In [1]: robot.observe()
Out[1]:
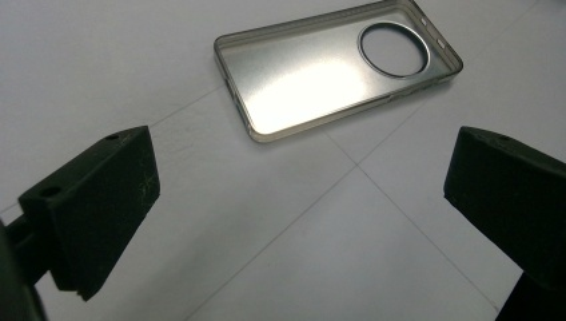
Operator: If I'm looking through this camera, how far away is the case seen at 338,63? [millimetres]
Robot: 205 millimeters
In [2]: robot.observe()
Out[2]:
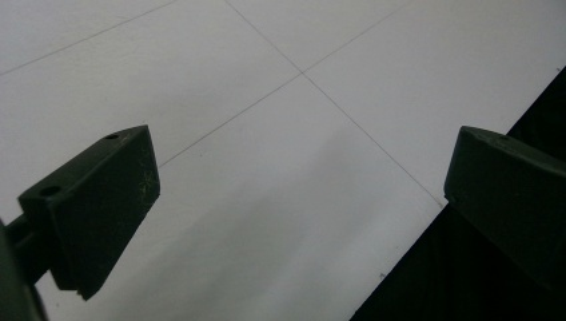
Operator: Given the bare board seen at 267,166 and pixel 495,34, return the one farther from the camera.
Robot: Pixel 495,34
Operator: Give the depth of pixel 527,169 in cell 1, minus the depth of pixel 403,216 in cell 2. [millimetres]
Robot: -81 millimeters
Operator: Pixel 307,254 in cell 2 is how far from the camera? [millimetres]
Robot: 131 millimeters
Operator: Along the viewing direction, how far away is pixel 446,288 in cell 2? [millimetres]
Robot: 138 millimeters
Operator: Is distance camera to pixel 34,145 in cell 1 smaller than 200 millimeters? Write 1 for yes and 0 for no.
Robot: 1
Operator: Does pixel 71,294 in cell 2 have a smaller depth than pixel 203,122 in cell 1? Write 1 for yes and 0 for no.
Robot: 1
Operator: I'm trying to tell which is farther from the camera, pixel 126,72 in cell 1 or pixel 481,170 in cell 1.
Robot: Pixel 126,72 in cell 1
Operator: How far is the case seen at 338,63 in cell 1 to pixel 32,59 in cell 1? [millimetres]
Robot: 190 millimeters
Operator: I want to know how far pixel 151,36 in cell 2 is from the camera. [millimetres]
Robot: 172 millimeters
